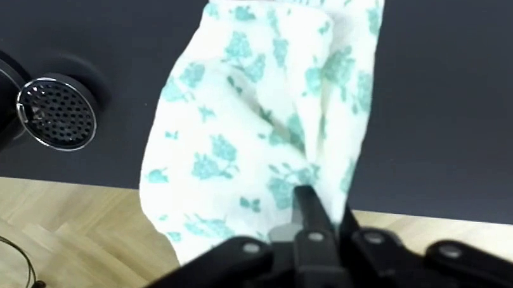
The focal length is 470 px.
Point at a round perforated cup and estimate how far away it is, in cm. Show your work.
Pixel: (57, 106)
Edges: (17, 112), (96, 112)
Apparent span = 96 - 17 = 79 px
Actual span ≈ 9.2 cm
Distance from the camera = focal length * actual span / apparent span = 470 * 9.2 / 79 = 54.7 cm
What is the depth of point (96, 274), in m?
1.851
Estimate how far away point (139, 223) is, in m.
1.662
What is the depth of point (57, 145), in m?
0.539
